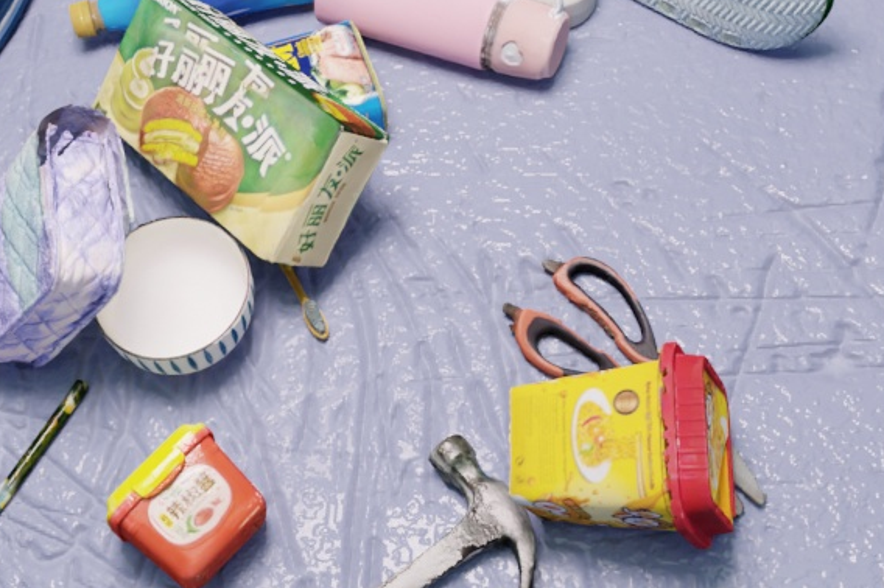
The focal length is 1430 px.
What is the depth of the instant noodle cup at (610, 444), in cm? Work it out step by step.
Opposite edges: (509, 446), (732, 446)
True size ≈ 14.1 cm
Size in pixels = 732 - 509 = 223 px
Distance = focal length * true size / size in pixels = 1430 * 14.1 / 223 = 90.4 cm
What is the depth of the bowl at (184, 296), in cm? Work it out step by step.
Opposite edges: (176, 216), (176, 375)
True size ≈ 11.6 cm
Size in pixels = 375 - 216 = 159 px
Distance = focal length * true size / size in pixels = 1430 * 11.6 / 159 = 104.3 cm
